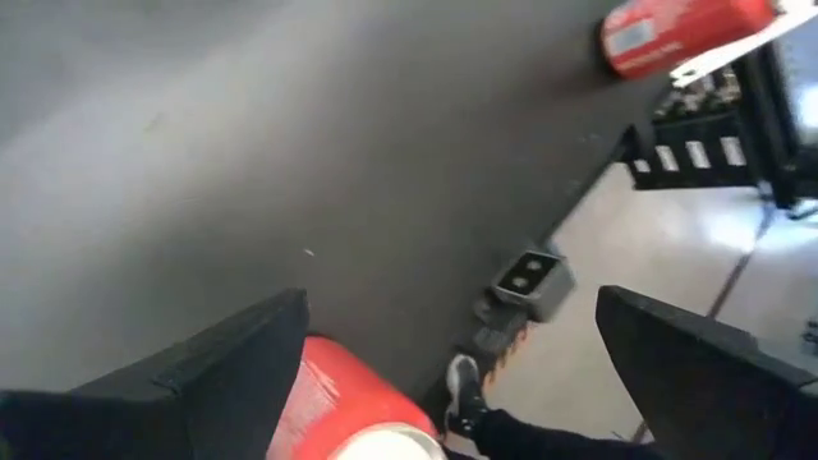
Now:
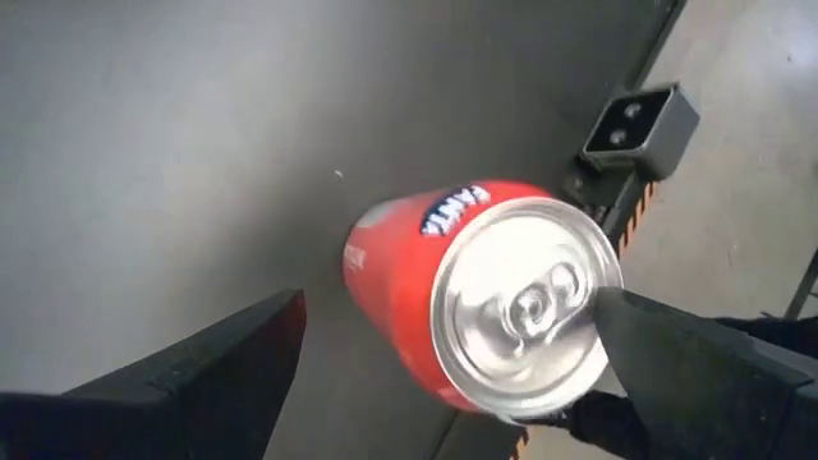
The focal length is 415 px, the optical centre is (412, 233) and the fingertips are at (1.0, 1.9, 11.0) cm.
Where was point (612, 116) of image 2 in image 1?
[519, 265]
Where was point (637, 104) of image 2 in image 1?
[538, 262]
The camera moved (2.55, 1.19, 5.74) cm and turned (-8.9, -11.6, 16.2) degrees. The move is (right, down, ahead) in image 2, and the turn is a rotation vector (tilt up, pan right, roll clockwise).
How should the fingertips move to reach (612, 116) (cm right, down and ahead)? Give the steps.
Match in image 1: (519, 265)
Lens distortion: small
Without the rotation = (519, 265) rotated by (8.9, 11.6, -16.2) degrees = (611, 155)
Disparity in y = 155 − 116 = 39 px
Pixels from centre = 155 − 233 = -78 px
Depth = (focal length × move down − pixels from centre × move ahead) / disparity = (415 × 1.19 − (-78) × 5.74) / 39 = (493.85 − (-447.72)) / 39 = 941.57 / 39 = 24.1 cm
Right of the camera ≈ 11.8 cm
Down from the camera ≈ -6.9 cm
Offset = (right, down, depth) − fingertips = (11.8, -6.9, 24.1) − (1.0, 1.9, 11.0) = (10.8, -8.8, 13.1) cm
Between the fingers? no
